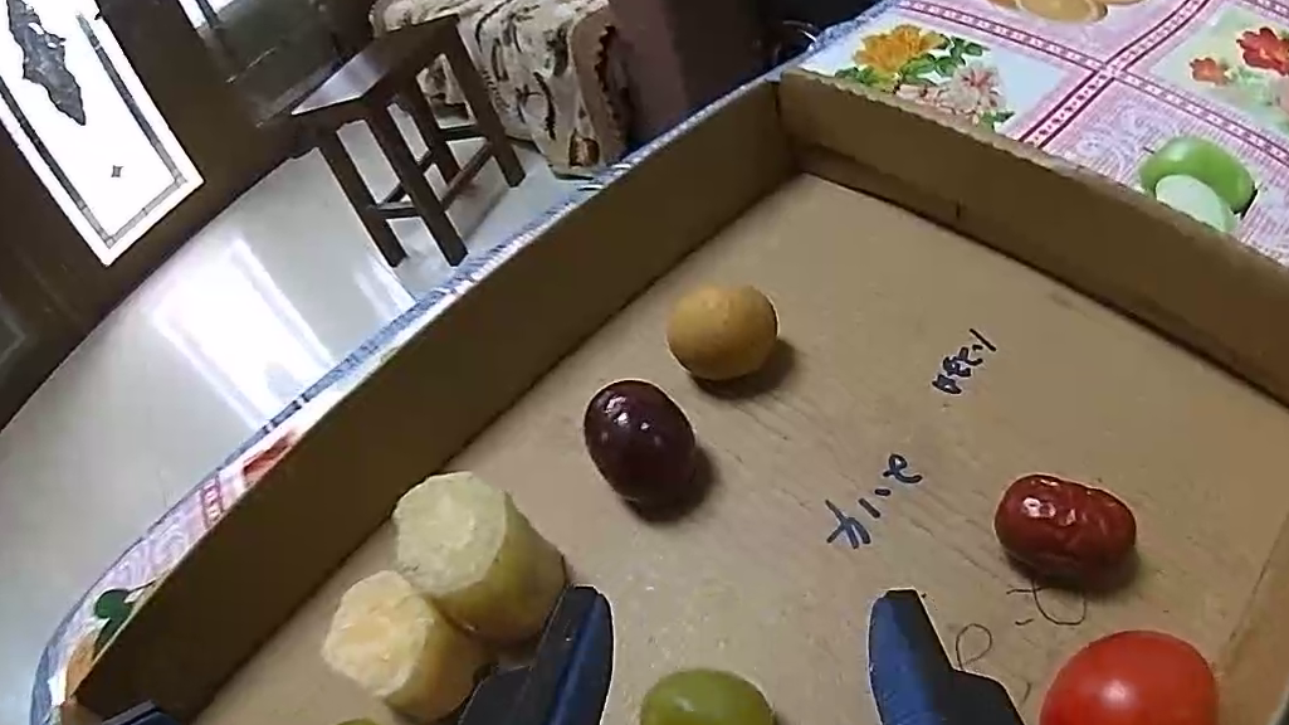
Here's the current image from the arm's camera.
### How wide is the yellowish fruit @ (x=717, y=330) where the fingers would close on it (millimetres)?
28

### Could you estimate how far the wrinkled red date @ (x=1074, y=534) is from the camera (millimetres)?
146

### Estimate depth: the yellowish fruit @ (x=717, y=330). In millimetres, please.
194

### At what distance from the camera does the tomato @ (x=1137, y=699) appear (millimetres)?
114

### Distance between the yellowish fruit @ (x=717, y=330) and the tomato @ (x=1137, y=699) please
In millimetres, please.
129

